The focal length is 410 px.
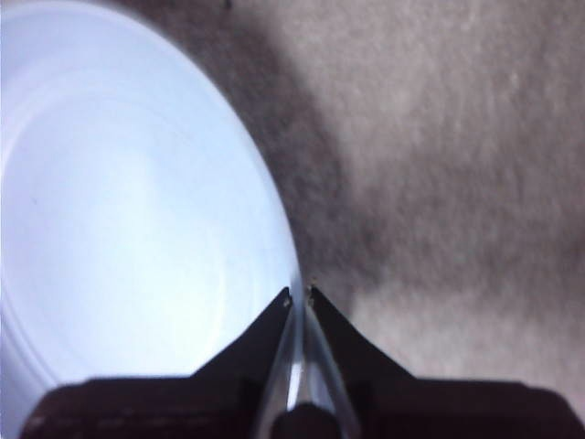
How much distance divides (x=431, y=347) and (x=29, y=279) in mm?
179

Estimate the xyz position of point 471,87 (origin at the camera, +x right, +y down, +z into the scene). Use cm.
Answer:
(4.8, -3.7, 11.7)

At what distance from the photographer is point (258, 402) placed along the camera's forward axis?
0.073m

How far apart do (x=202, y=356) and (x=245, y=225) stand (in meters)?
0.058

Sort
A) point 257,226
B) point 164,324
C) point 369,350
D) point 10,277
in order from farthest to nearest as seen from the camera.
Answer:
point 10,277 > point 164,324 > point 257,226 > point 369,350

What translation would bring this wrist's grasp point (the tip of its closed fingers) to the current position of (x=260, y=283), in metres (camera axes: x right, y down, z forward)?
(-0.015, -0.006, 0.030)

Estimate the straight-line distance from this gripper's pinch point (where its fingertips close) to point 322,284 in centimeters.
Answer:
2.4

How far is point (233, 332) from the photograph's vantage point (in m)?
0.160

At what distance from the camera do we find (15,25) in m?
0.160

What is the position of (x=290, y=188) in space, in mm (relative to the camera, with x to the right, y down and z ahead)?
(-3, -10, 145)

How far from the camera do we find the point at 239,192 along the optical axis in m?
0.151

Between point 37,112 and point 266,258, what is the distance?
0.117 m

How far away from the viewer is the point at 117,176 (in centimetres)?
17.0

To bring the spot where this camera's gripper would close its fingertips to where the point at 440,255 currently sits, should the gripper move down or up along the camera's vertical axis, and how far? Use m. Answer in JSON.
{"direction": "up", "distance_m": 0.018}

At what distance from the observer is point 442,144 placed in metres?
0.122

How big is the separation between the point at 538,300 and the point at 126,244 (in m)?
0.152

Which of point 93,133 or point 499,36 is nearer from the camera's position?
point 499,36

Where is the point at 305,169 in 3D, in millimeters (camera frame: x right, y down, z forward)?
(2, -17, 141)

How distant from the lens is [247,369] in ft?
0.269

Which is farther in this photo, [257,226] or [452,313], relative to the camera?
[257,226]

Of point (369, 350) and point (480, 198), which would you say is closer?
point (369, 350)

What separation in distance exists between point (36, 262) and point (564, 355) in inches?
8.27

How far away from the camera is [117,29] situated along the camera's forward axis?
152mm

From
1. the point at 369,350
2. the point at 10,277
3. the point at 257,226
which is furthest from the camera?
the point at 10,277

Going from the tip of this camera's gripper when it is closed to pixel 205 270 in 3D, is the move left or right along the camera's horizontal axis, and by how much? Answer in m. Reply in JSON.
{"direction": "left", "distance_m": 0.038}

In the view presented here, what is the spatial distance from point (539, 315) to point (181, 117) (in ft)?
0.443

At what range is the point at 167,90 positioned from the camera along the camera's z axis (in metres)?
0.153
